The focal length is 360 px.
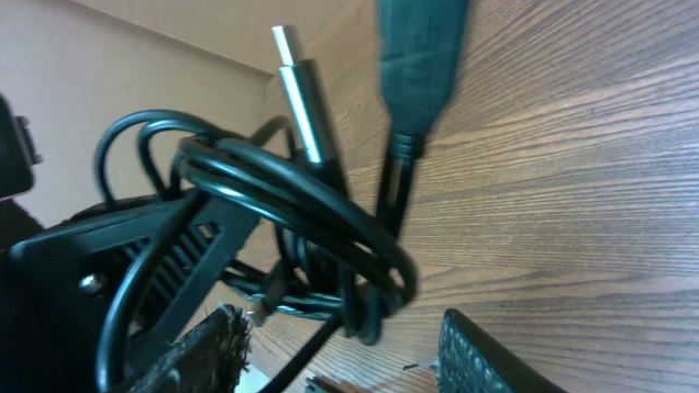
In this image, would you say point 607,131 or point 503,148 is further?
point 503,148

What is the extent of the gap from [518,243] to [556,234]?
0.039 m

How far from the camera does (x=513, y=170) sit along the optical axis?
37.6 cm

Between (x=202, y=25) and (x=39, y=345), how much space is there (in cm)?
91.2

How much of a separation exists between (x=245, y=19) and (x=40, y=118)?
0.515 meters

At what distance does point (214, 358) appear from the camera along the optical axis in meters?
0.072

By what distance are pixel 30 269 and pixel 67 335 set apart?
28 mm

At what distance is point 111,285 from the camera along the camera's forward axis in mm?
131

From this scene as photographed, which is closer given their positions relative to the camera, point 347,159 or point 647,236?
point 647,236

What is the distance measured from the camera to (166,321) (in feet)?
0.439

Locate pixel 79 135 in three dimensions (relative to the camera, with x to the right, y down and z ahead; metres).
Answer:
(-0.637, -0.144, 0.828)

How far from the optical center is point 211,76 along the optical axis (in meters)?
1.020

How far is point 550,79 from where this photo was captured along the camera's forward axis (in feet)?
1.169

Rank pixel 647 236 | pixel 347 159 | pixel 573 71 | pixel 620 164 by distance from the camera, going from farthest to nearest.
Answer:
pixel 347 159 → pixel 573 71 → pixel 620 164 → pixel 647 236

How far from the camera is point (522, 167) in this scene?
0.368 m

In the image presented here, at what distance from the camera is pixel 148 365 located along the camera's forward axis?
0.436 ft

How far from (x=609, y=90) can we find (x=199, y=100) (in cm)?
96.2

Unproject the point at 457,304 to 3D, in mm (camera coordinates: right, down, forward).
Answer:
(124, 124, 411)

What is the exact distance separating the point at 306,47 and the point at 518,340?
0.793 m

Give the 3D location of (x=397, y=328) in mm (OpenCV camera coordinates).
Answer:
(65, 180, 485)

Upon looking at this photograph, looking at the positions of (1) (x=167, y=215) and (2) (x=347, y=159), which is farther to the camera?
(2) (x=347, y=159)

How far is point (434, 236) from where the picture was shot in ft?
1.486

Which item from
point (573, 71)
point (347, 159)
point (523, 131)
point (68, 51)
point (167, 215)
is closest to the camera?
point (167, 215)
